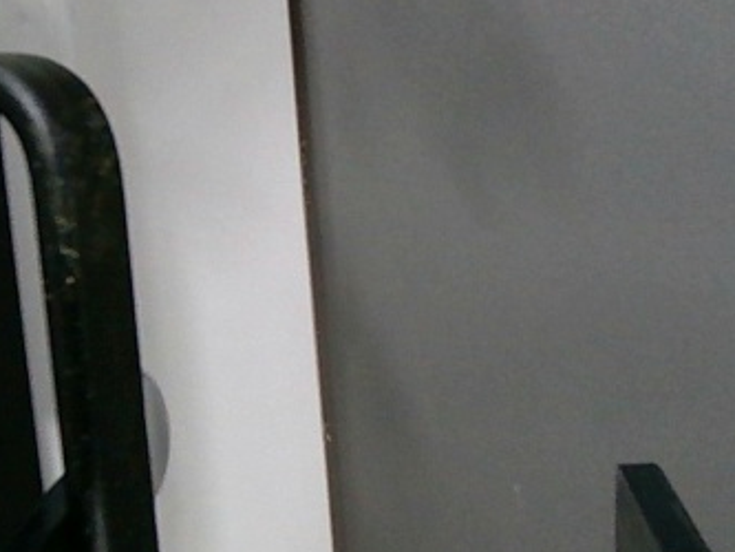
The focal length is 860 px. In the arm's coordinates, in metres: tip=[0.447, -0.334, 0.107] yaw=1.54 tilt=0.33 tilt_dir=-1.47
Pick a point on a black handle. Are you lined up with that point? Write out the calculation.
Black handle: pixel (98, 323)
Going straight down, the gripper lands at: (508, 348)
Offset right in the image ≈ -0.020 m
Offset up in the image ≈ 0.051 m
Image right, in the arm's axes = (cos(yaw), sin(yaw)) = (cos(1.54), sin(1.54)) = (0.031, 1.000)
Image up, in the arm's axes = (-sin(yaw), cos(yaw)) = (-1.000, 0.031)
Move = offset right × image right + offset up × image up = -0.020 × (0.031, 1.000) + 0.051 × (-1.000, 0.031) = (-0.052, -0.018) m
Target = tip + move = (0.447, -0.334) + (-0.052, -0.018) = (0.395, -0.352) m
Distance to move = √((-0.052)² + (-0.018)²) = 0.055 m
Lined up (within 0.02 m)? 0.055 ≥ 0.02, so no
